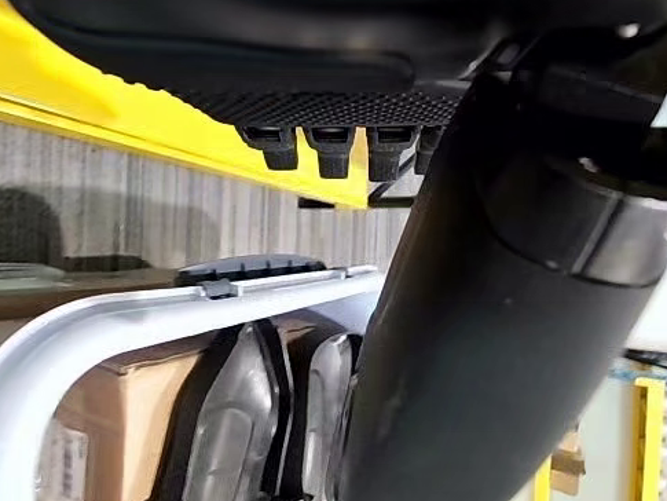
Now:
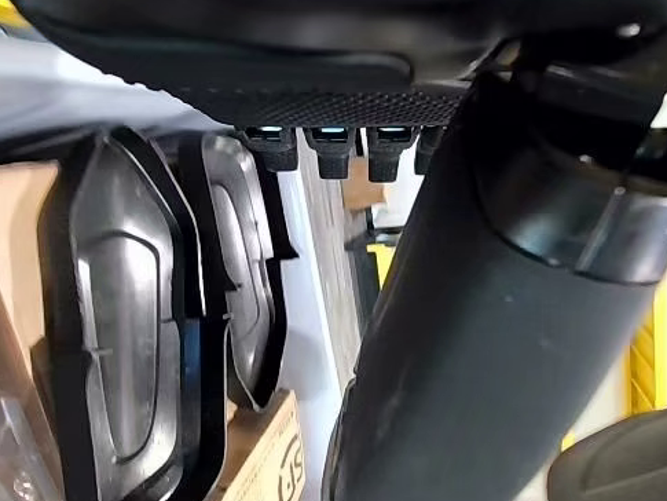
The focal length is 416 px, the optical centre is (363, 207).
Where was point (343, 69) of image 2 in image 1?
on the gripper
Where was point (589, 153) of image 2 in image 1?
on the gripper
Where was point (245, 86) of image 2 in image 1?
on the gripper
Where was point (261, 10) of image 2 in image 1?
on the gripper
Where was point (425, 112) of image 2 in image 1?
on the gripper
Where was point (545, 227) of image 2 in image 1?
moved
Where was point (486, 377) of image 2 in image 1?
on the gripper
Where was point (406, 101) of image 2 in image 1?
on the gripper
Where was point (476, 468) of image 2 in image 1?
on the gripper
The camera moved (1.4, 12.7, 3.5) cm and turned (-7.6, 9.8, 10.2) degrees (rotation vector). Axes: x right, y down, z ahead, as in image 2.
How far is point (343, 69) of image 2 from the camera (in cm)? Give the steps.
Same point in image 1: it moves with the camera, so can't triangulate
Depth ≈ 5.5 cm
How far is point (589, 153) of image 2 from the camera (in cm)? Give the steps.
Same point in image 1: it moves with the camera, so can't triangulate
Depth ≈ 5.2 cm
